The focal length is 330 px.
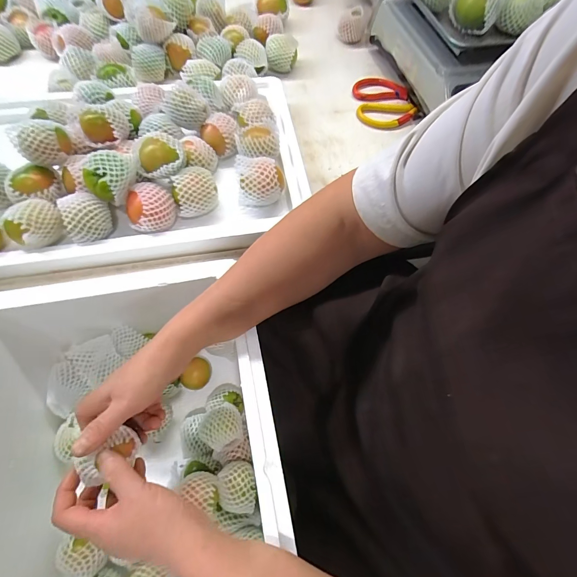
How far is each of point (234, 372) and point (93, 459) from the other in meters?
0.241

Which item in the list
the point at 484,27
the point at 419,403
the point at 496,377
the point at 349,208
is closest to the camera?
the point at 496,377

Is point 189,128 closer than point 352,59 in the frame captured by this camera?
Yes

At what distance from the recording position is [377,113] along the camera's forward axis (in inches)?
22.89

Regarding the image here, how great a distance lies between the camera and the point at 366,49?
0.663 metres

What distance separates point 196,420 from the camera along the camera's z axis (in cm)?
47.3

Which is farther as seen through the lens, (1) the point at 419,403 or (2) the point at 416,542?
(2) the point at 416,542

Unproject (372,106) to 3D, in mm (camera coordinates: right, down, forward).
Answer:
(151, -324, 588)

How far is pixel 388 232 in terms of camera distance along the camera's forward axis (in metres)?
0.313

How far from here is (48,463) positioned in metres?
0.507

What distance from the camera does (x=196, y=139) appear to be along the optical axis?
0.452 metres

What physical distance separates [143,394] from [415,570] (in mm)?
344

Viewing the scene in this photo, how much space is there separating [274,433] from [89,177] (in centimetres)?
37.0

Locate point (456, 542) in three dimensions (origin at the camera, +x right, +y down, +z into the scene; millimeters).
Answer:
(138, 208, 271)

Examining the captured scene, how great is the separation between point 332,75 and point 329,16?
0.559 ft

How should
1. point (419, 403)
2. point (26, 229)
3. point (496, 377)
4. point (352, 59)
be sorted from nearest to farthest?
point (496, 377) → point (419, 403) → point (26, 229) → point (352, 59)

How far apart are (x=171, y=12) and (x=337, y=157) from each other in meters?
0.371

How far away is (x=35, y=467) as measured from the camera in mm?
494

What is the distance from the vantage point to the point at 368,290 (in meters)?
0.502

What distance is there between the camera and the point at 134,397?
12.71 inches

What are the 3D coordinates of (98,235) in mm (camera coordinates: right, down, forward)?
(-242, -68, 420)

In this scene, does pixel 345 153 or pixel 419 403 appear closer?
pixel 419 403

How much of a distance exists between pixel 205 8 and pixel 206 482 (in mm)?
762
